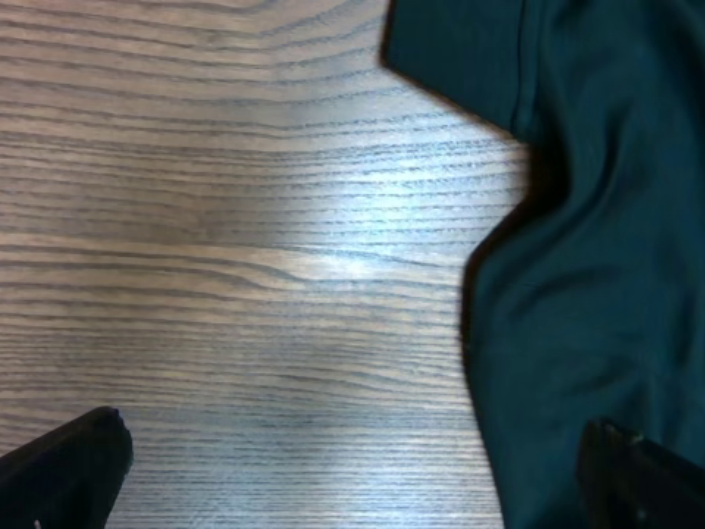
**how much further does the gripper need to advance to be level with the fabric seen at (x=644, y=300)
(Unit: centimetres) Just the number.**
12.6

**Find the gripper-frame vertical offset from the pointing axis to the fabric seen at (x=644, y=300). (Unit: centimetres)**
down by 4.3

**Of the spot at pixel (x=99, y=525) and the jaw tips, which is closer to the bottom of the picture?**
the spot at pixel (x=99, y=525)

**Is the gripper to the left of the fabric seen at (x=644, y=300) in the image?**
yes

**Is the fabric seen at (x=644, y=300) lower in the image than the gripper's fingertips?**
no

